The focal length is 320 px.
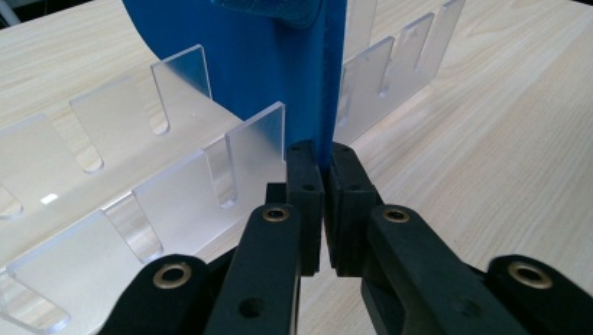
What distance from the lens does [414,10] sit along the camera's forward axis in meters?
0.327

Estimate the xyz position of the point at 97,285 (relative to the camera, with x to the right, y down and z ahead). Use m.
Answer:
(-0.079, 0.047, 0.123)

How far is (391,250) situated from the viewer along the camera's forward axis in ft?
0.211

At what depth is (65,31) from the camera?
1.037ft

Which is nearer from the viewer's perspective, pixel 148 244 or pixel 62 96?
pixel 148 244

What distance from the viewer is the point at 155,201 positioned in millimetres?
117

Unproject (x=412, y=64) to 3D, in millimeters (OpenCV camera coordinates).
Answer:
(76, -67, 204)

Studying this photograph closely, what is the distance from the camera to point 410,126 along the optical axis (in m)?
0.220

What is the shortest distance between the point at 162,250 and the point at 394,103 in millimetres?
173

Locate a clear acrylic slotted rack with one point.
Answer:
(171, 184)

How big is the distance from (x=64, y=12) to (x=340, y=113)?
353 millimetres

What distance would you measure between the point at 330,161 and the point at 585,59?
0.299 metres

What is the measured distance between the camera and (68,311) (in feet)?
0.397

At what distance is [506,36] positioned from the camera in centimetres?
29.0

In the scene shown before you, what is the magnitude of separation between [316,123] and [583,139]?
21.2 cm

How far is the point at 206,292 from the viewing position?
0.198 feet

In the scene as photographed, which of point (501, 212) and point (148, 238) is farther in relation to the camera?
point (501, 212)

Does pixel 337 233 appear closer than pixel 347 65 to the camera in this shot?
Yes
